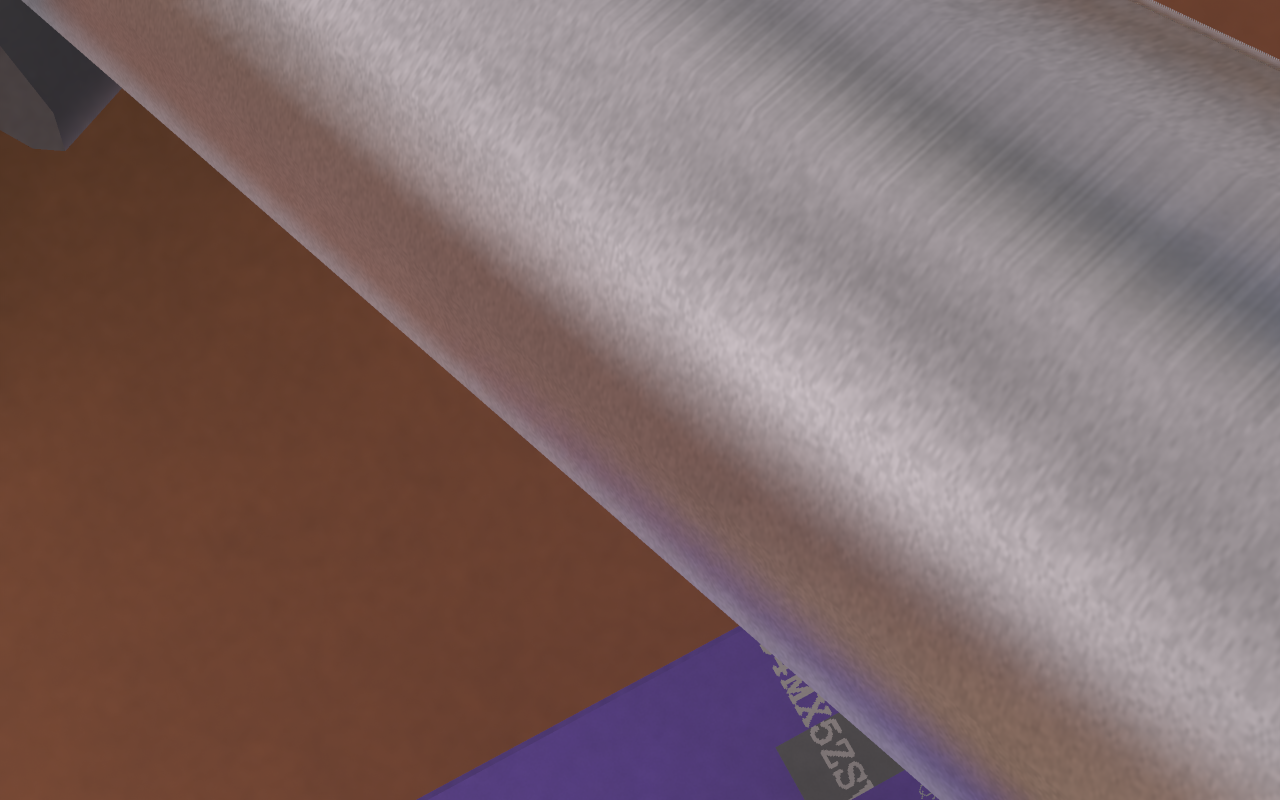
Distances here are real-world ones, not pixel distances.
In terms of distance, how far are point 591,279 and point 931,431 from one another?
0.048 meters

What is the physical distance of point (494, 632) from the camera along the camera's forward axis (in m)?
1.460

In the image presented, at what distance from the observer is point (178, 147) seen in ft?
5.166

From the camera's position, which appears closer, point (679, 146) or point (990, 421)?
point (990, 421)

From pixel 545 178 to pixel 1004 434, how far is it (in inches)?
2.54

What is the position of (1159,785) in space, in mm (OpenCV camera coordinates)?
(42, 32, 164)

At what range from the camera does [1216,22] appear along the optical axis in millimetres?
1612

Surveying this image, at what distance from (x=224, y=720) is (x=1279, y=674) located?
1349 millimetres

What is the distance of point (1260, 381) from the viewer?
16.2cm

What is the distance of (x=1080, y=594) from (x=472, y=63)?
0.322 feet

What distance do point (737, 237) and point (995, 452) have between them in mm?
38

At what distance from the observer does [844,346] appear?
18.6cm

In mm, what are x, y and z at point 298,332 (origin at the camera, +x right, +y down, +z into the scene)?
(-261, -52, 1529)

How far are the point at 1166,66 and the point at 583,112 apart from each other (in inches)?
2.39

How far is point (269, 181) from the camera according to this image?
269 millimetres

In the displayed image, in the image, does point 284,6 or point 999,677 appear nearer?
point 999,677

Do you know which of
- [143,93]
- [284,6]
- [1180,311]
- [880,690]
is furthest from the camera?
[143,93]

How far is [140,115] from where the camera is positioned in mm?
1583

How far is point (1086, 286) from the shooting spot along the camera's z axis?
17.3cm

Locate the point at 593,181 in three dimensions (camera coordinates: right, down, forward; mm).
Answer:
(-5, -23, 211)

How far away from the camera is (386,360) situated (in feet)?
4.995

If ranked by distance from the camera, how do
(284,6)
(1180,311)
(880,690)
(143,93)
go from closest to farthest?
1. (1180,311)
2. (880,690)
3. (284,6)
4. (143,93)
